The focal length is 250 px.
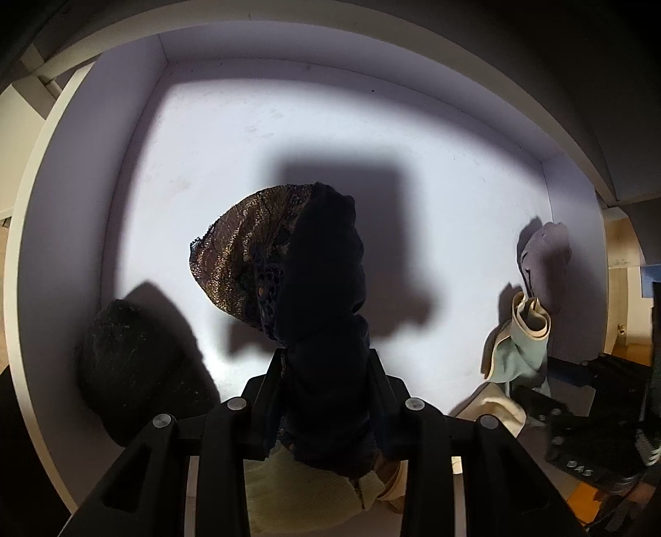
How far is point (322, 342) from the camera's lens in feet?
0.312

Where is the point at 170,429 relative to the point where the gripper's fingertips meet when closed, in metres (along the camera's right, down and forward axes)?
(-0.049, 0.010, -0.071)

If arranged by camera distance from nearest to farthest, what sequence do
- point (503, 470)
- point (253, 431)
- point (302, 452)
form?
1. point (503, 470)
2. point (253, 431)
3. point (302, 452)

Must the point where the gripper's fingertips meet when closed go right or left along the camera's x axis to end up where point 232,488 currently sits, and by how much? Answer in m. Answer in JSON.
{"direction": "left", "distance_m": 0.021}

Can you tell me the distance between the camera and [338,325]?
3.84 inches

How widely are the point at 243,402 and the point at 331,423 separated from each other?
0.129 feet

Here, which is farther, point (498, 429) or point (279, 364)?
point (279, 364)

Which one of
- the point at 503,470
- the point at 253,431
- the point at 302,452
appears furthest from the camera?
the point at 302,452

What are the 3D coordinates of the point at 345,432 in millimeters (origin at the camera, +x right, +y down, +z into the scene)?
(9, 62, 96)

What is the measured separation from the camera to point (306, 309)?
0.096 meters

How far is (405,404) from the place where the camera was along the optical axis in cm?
7.4

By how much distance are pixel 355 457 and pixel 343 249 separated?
0.316 ft

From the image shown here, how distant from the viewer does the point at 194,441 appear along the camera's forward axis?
61 millimetres

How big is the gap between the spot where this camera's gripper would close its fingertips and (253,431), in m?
0.067

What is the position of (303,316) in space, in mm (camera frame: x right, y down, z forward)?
(-9, 11, 96)

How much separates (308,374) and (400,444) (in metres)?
0.044

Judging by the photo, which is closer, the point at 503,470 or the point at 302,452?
the point at 503,470

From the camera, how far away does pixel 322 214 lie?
0.339 ft

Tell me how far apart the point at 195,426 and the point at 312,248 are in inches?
3.10

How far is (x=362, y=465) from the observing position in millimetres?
103

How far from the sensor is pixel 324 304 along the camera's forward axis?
0.097 m

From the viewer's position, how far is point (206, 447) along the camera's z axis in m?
0.054

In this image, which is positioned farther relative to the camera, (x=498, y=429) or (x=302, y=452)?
(x=302, y=452)

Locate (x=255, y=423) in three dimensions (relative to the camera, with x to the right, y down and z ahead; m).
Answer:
(-0.022, 0.044, 0.071)
